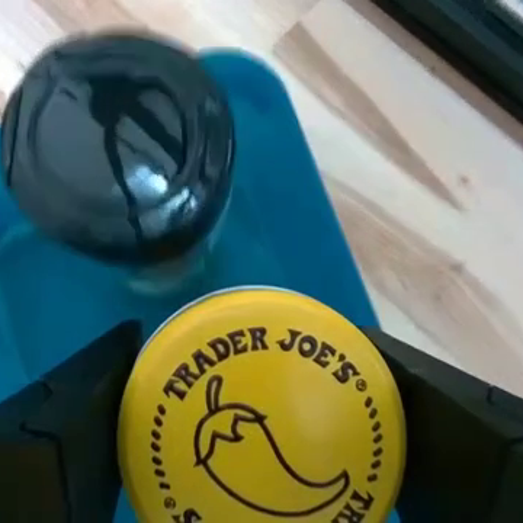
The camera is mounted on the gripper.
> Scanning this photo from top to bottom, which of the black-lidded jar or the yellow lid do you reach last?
The yellow lid.
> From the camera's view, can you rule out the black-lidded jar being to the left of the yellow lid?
No.
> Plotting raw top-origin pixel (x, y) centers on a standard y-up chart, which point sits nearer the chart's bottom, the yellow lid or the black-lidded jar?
The black-lidded jar.
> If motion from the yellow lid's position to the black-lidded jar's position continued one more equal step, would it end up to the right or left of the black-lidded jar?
Left.
